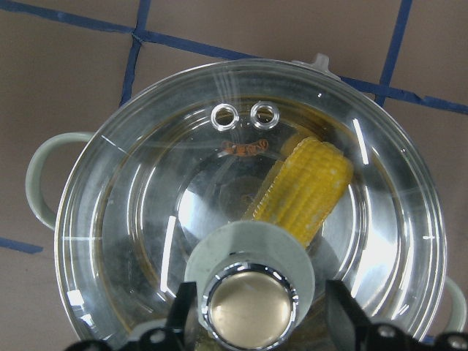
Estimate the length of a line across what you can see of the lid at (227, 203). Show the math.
True size ≈ 22.8 cm
Opposite edges: (62, 201), (439, 206)
Size in the image = sqrt((439 - 62)^2 + (206 - 201)^2) = 377 px
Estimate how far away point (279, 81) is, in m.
0.20
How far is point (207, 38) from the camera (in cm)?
32.2
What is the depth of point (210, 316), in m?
0.15
